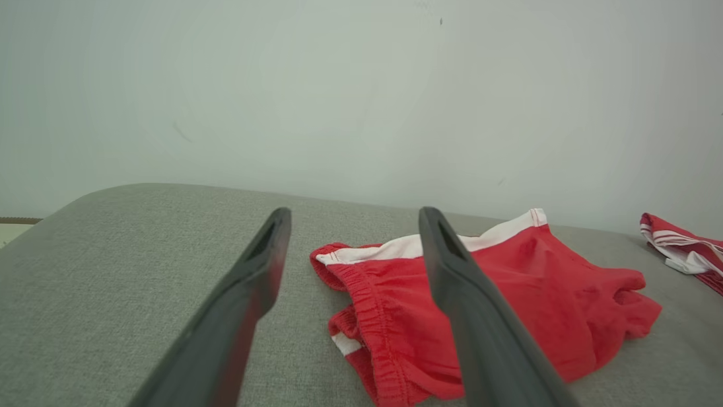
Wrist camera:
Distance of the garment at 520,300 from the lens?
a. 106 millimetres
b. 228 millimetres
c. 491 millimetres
b. 228 millimetres
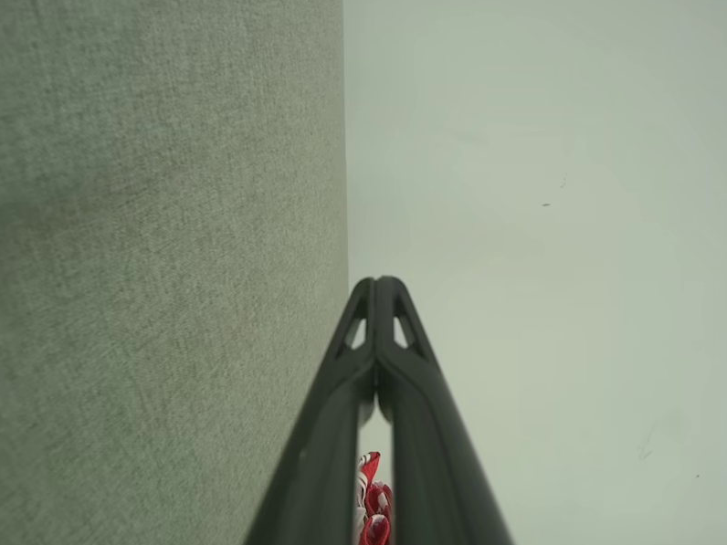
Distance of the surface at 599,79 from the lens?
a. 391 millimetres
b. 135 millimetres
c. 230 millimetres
a. 391 millimetres
